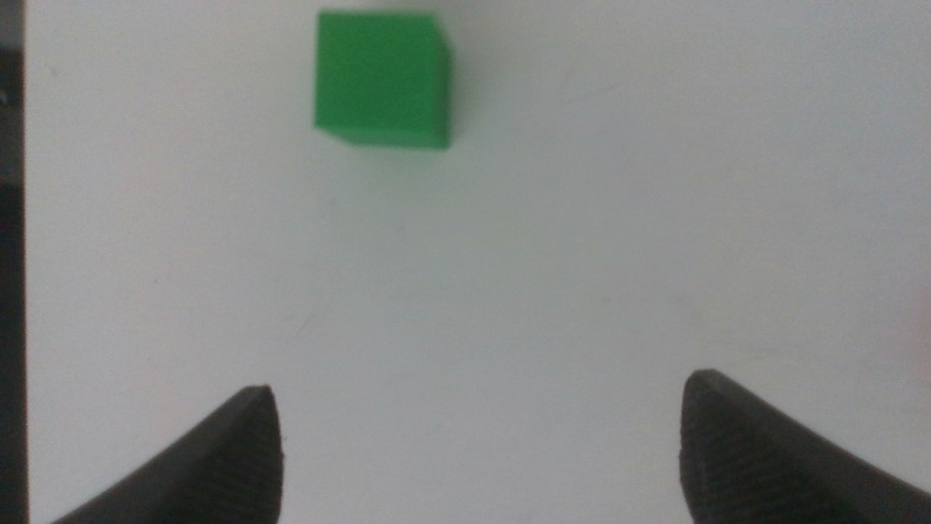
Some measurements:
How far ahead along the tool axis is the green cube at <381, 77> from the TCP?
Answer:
178 millimeters
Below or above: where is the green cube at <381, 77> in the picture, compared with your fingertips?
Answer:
above
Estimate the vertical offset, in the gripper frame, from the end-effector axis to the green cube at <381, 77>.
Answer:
up 41 millimeters
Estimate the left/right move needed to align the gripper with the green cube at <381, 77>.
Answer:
left 38 millimeters
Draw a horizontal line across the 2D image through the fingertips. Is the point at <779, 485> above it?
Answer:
no
